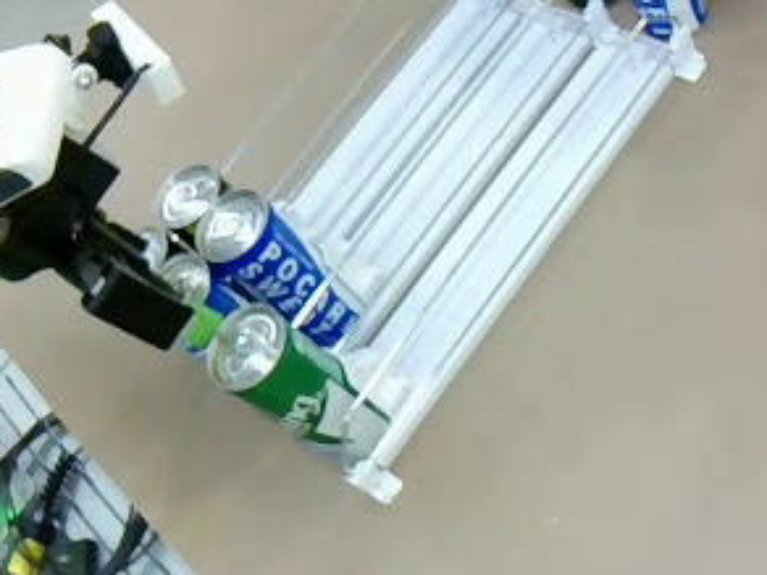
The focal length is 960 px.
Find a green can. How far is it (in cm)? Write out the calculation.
Pixel: (263, 361)
Edges: (278, 416), (322, 348)
Size in the image = sqrt((322 - 278)^2 + (416 - 348)^2) = 81 px
Actual size ≈ 4.6 cm
Depth = focal length * actual size / size in the image = 960 * 4.6 / 81 = 54.5 cm
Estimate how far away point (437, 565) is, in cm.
57.5
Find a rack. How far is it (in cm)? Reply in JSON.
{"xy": [432, 187], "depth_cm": 69.2}
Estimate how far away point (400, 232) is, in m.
0.687
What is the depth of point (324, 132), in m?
0.767
